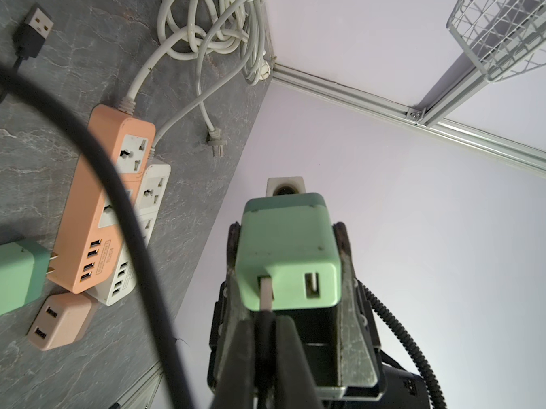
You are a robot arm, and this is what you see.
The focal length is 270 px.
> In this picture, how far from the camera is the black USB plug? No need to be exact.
Estimated at 7 in.
